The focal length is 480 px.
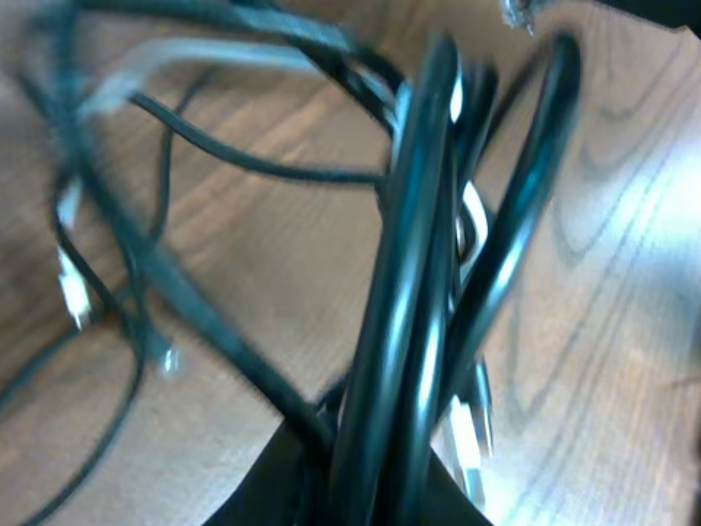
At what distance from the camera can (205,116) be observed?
31.4 centimetres

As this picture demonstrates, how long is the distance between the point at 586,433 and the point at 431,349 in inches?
12.80

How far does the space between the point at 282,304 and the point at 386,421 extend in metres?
0.232

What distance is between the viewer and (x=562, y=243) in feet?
1.256

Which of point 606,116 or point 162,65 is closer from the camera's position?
point 162,65

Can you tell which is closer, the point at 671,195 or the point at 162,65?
the point at 162,65

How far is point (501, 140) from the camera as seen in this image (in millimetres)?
397

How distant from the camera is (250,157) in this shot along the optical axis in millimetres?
315

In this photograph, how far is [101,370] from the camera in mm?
245

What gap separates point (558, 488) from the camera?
0.309 meters

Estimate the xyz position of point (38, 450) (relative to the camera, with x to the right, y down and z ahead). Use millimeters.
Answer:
(-150, 90, 225)

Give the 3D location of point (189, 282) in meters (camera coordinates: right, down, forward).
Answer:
(-0.094, 0.011, 0.275)

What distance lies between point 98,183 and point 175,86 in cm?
8.6

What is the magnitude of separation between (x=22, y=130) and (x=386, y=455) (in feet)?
0.998

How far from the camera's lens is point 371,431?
0.199ft

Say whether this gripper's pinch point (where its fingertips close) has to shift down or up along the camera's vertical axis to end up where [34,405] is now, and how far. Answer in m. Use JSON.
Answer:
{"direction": "down", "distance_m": 0.036}

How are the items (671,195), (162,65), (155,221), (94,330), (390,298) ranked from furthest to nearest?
(671,195), (162,65), (155,221), (94,330), (390,298)

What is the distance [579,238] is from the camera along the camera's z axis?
390mm

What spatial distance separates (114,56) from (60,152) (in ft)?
0.259

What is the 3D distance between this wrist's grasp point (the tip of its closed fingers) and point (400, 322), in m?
0.042

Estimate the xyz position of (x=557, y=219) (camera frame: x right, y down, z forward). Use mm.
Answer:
(170, -35, 389)

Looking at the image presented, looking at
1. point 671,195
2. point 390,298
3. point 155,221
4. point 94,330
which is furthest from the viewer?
point 671,195

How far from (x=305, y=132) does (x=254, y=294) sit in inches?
4.93

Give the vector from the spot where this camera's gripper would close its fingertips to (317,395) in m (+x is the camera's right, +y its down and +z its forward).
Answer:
(-0.018, 0.044, 0.183)

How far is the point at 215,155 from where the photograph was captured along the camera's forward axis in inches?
12.09

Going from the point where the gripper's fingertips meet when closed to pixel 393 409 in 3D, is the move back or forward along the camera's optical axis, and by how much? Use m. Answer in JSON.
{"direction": "back", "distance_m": 0.033}
